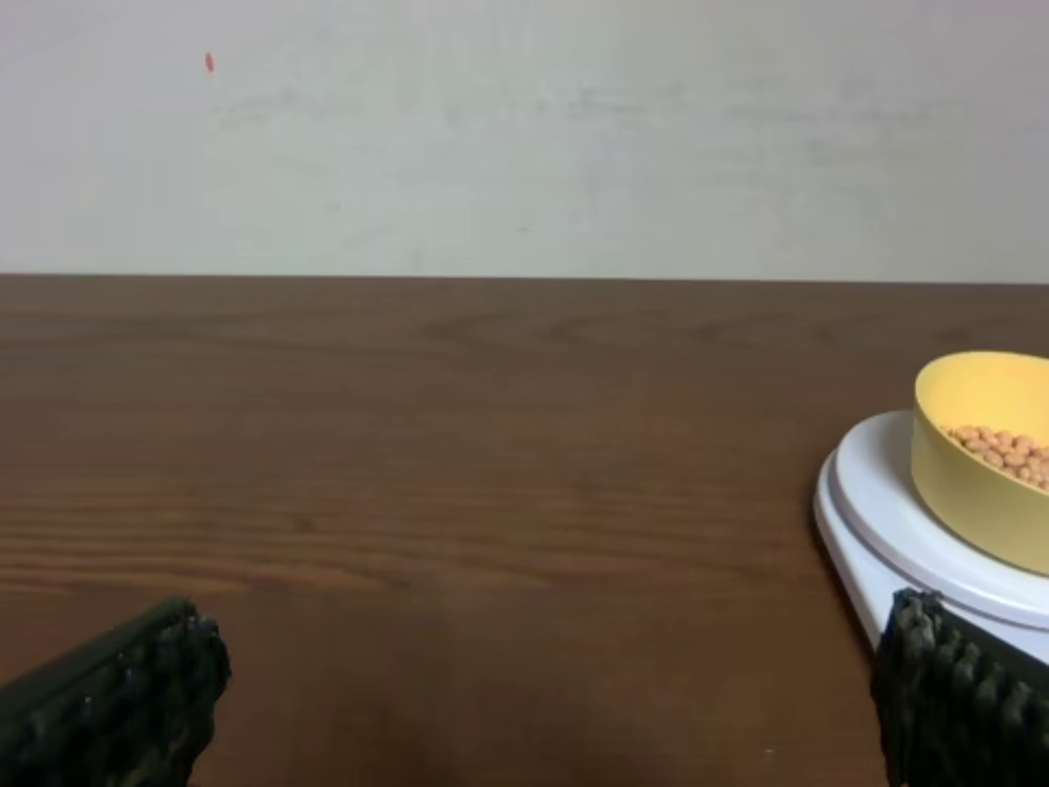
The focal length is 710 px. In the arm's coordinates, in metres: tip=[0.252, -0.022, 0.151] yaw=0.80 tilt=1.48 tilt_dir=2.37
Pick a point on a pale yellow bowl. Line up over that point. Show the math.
Pale yellow bowl: at (1023, 394)
Where the gripper would land: below the image
Offset right in the image ≈ 0.231 m
Offset up in the image ≈ 0.229 m
Image right, in the arm's axes = (cos(yaw), sin(yaw)) = (cos(0.80), sin(0.80)) = (0.697, 0.717)
Image up, in the arm's axes = (-sin(yaw), cos(yaw)) = (-0.717, 0.697)
Move = offset right × image right + offset up × image up = 0.231 × (0.697, 0.717) + 0.229 × (-0.717, 0.697) = (-0.003, 0.325) m
New position = tip + move = (0.252, -0.022) + (-0.003, 0.325) = (0.249, 0.303) m
Length of the move = √((-0.003)² + 0.325²) = 0.325 m
Lined up before the move (within 0.02 m)? 0.325 ≥ 0.02, so no
